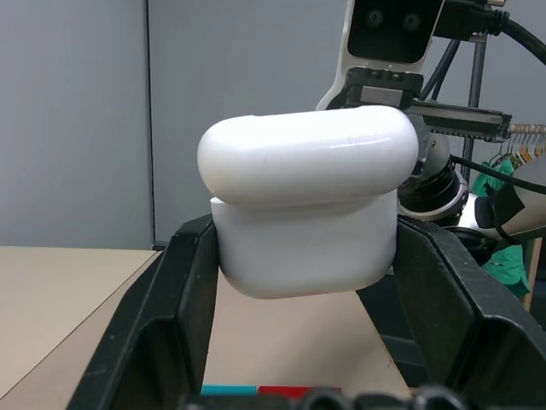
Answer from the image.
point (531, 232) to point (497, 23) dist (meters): 0.227
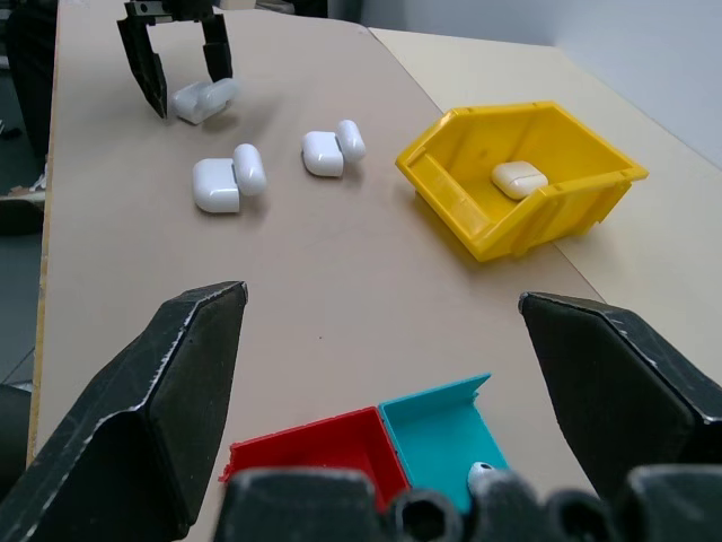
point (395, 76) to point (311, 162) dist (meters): 0.257
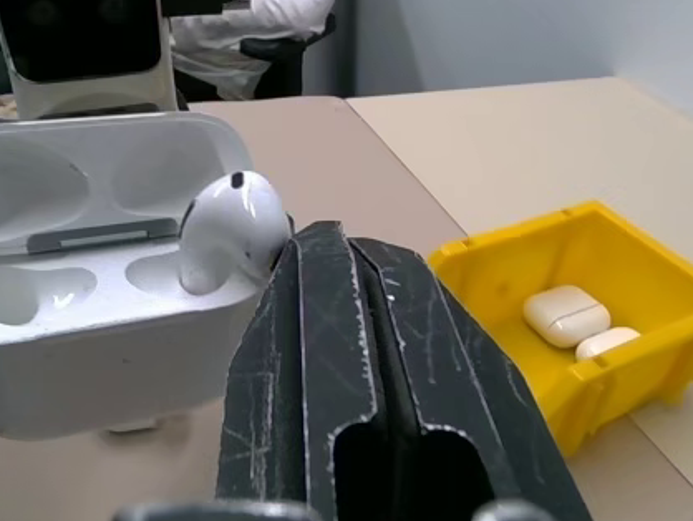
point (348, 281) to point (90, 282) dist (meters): 0.050
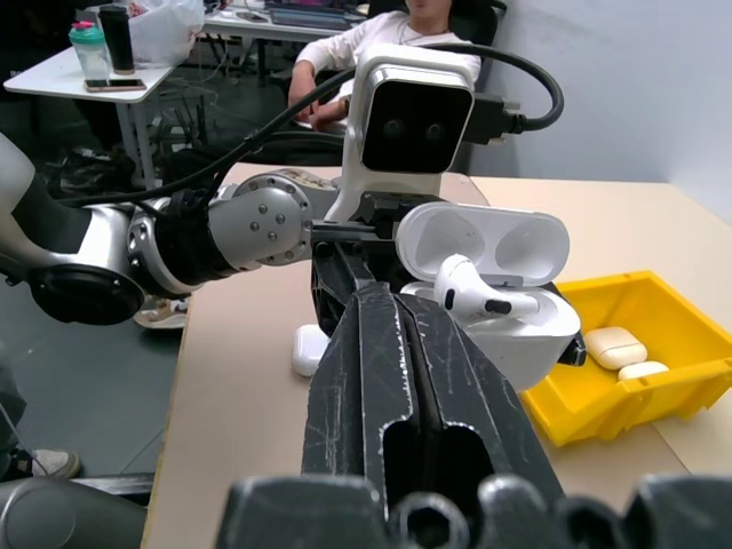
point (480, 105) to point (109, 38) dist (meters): 1.293
